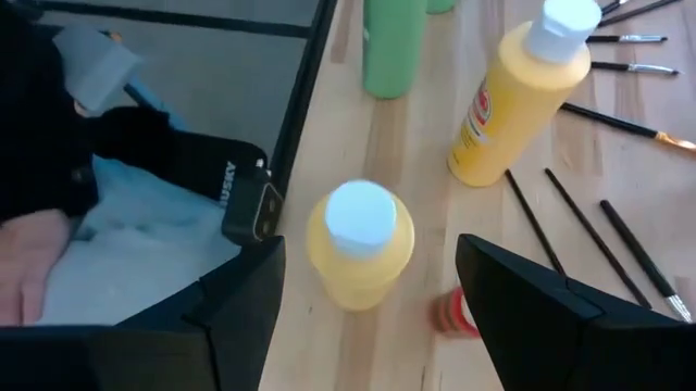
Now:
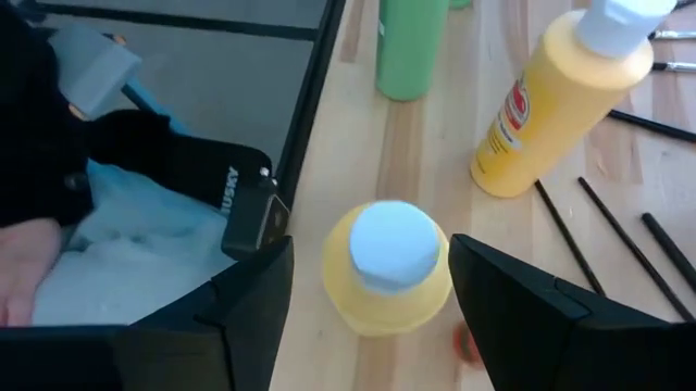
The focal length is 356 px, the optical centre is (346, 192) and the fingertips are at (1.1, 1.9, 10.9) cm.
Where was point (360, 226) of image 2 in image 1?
[334, 202]
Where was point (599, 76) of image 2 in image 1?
[546, 79]
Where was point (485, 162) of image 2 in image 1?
[459, 154]
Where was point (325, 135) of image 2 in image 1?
[315, 129]
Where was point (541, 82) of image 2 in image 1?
[499, 84]
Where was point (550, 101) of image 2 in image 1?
[508, 101]
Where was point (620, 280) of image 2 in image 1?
[579, 260]
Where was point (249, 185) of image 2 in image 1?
[245, 176]
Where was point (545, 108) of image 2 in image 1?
[504, 106]
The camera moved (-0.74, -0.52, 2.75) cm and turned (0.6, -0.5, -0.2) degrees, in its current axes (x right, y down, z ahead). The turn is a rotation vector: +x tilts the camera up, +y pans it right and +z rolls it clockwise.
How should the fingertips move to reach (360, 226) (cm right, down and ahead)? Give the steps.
Match in image 1: (334, 202)
Lens distortion: small
Corrected for the turn = (334, 202) rotated by (-0.6, 0.5, 0.2) degrees = (337, 206)
Disparity in x = 337 - 360 = -23 px
Pixels from centre = 337 - 346 = -9 px
Depth = (focal length * move right - pixels from centre * move ahead) / disparity = (356 * (-0.74) - (-9) * 2.75) / (-23) = (-263.44 - (-24.75)) / (-23) = -238.69 / (-23) = 10.4 cm
Right of the camera = (x - centre x) * depth / focal length = (360 - 346) * 10.4 / 356 = 0.4 cm
Down from the camera = (y - centre y) * depth / focal length = (226 - 192) * 10.4 / 356 = 1.0 cm
From the fingertips = (right, down, depth) - fingertips = (0.4, 1.0, 10.4) - (1.1, 1.9, 10.9) = (-0.7, -0.9, -0.5) cm
Between the fingers? maybe
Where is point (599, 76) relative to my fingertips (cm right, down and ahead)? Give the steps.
Match in image 1: (546, 79)
Lens distortion: small
Corrected for the turn = (546, 79) rotated by (-0.6, 0.5, 0.2) degrees = (550, 83)
Disparity in x = 550 - 599 = -49 px
Pixels from centre = 550 - 346 = 204 px
Depth = (focal length * move right - pixels from centre * move ahead) / disparity = (356 * (-0.74) - 204 * 2.75) / (-49) = (-263.44 - 561) / (-49) = -824.44 / (-49) = 16.8 cm
Right of the camera ~ 12.2 cm
Down from the camera ~ -5.6 cm
From the fingertips = (right, down, depth) - fingertips = (12.2, -5.6, 16.8) - (1.1, 1.9, 10.9) = (11.1, -7.5, 5.9) cm
Between the fingers? no
